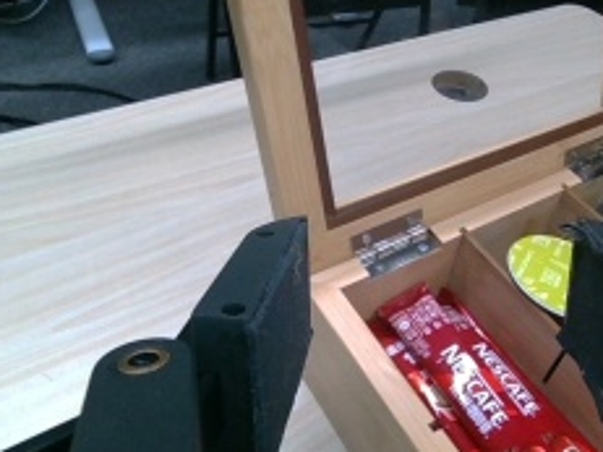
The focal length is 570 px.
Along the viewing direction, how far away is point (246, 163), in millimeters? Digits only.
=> 403
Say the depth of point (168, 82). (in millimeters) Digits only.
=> 1617
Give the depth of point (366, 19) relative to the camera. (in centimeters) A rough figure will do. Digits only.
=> 22
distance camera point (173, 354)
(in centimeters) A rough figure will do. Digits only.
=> 7
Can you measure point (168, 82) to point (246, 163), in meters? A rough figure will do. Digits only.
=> 1.30
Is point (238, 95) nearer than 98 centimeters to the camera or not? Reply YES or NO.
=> YES
